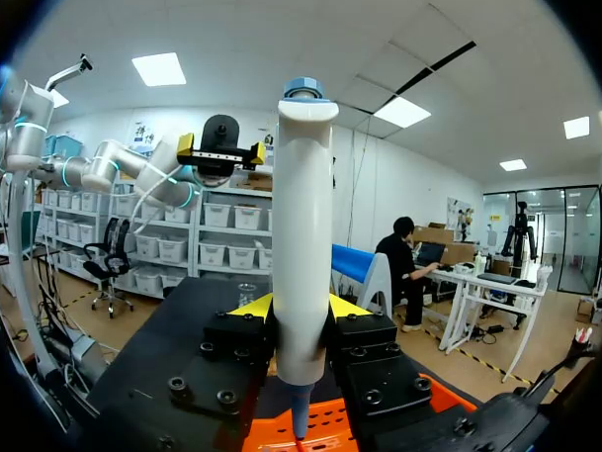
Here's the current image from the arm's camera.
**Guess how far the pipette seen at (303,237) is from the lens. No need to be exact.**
around 0.08 meters

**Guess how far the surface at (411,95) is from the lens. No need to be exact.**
around 1.80 meters

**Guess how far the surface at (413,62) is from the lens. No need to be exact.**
around 1.26 meters

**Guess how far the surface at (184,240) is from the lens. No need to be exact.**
around 2.03 meters

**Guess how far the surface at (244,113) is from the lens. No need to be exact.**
around 2.56 meters

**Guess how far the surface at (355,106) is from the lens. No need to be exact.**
around 2.32 meters

